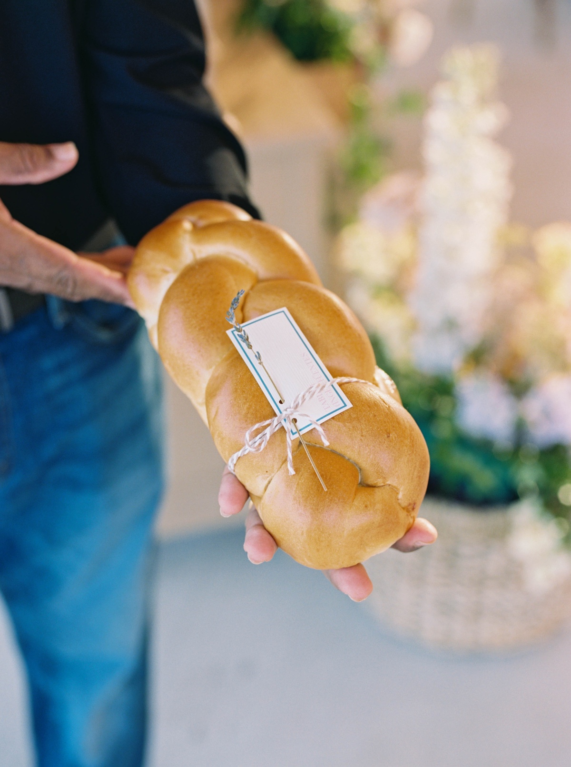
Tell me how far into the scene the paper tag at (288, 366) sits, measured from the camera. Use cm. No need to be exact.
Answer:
70 cm
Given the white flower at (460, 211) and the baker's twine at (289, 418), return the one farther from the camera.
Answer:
The white flower
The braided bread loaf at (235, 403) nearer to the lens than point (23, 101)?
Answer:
Yep
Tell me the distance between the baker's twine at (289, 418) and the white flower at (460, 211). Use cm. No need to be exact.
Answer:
63 cm
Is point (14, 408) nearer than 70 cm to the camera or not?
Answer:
Nope
